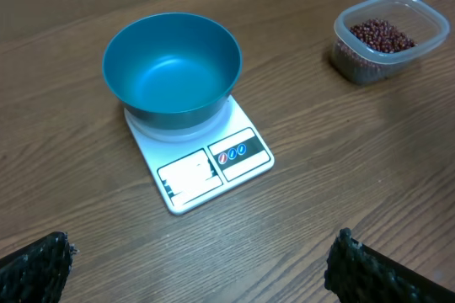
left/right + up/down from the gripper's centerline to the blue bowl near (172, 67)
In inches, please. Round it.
left: 2 in / up: 0 in
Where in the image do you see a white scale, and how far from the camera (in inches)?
(216, 163), 14 in
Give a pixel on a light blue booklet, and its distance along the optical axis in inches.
I can't answer that: there isn't a light blue booklet in the photo.
